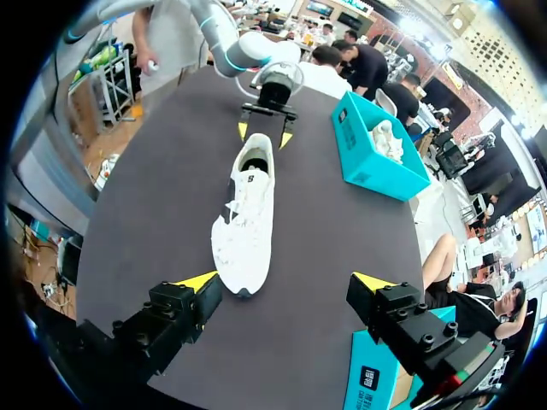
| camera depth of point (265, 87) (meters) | 0.331 |
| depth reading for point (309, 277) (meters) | 0.352 |
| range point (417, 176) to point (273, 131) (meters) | 0.468 |
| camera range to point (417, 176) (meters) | 0.444 |
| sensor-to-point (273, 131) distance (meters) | 0.507 |
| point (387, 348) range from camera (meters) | 0.216 |
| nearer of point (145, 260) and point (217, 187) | point (145, 260) |
